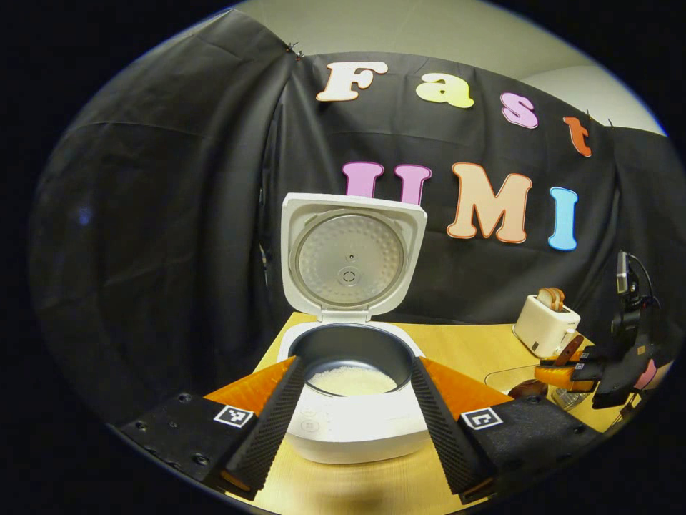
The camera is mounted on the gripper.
Is point (364,151) at less than 0.5 metres from the camera? Yes or no?
No
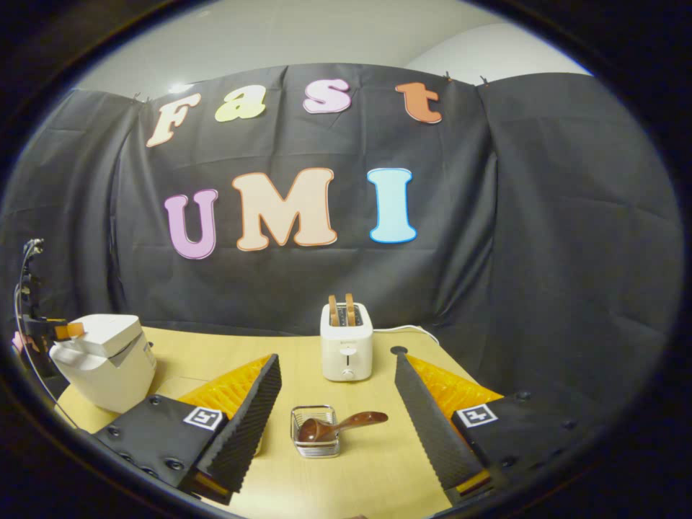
Is point (300,376) at less than 0.3 metres from the camera? Yes or no?
No
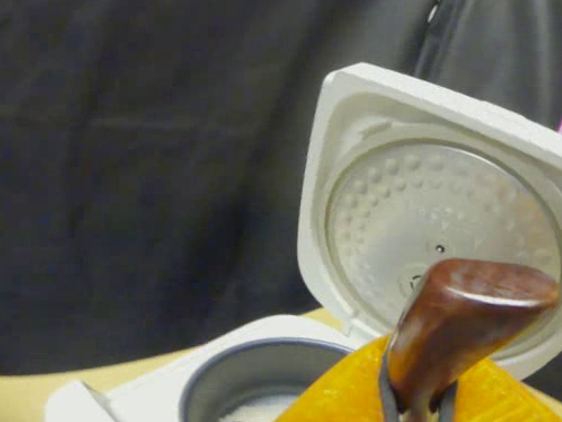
Is point (275,91) at less than 1 metre from the camera? Yes or no?
Yes
